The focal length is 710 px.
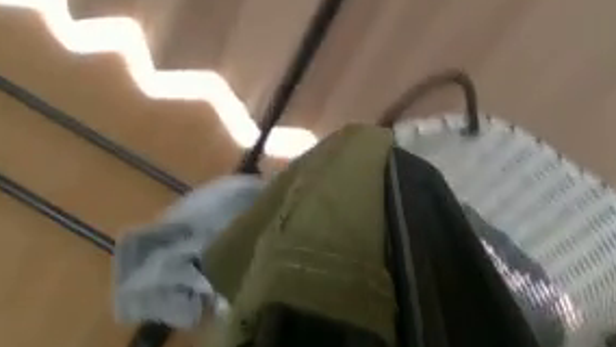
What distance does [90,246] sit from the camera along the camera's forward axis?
997 millimetres

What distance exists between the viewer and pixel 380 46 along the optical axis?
1190mm

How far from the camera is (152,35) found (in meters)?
1.259

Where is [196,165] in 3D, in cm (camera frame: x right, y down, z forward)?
(-17.9, -1.1, 113.7)

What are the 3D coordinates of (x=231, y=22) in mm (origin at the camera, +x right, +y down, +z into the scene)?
(-131, -255, 1219)

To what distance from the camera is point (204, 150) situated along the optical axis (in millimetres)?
1160

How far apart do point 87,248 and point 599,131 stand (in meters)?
0.833

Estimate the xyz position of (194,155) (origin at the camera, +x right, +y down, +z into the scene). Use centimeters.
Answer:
(-18.4, -2.8, 114.8)

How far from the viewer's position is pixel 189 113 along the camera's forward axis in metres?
1.193

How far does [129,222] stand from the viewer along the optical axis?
103.8cm

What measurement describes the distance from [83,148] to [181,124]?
0.541 feet

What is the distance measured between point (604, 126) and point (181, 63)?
72.6 cm

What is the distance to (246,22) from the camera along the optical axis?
3.982ft

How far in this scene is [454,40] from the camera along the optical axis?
1.145m

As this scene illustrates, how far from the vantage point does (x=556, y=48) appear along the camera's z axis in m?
1.111
